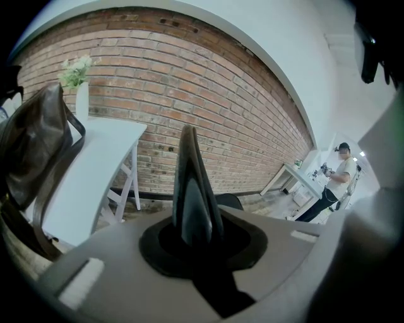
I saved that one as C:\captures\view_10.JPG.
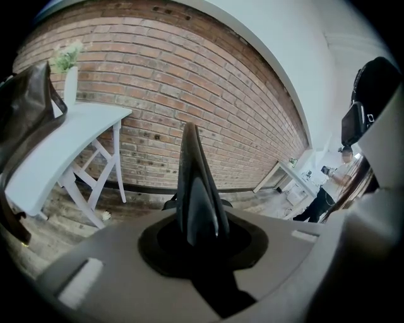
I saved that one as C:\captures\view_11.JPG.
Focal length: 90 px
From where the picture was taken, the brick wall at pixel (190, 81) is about 17.6 inches away.
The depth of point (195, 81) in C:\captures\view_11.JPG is 17.8 inches.
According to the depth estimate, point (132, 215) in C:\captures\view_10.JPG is 26.0 inches from the camera.
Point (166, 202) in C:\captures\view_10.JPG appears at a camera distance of 36.0 inches.
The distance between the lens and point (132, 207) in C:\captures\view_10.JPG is 28.0 inches.
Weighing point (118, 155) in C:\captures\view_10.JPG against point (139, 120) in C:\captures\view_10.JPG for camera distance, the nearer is point (118, 155) in C:\captures\view_10.JPG.
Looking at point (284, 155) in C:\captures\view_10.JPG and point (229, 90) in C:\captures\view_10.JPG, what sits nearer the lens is point (229, 90) in C:\captures\view_10.JPG.
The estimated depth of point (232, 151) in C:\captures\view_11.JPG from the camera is 34.1 inches.
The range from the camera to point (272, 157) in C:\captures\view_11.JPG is 47.6 inches.
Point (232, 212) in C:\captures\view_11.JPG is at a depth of 3.3 inches.
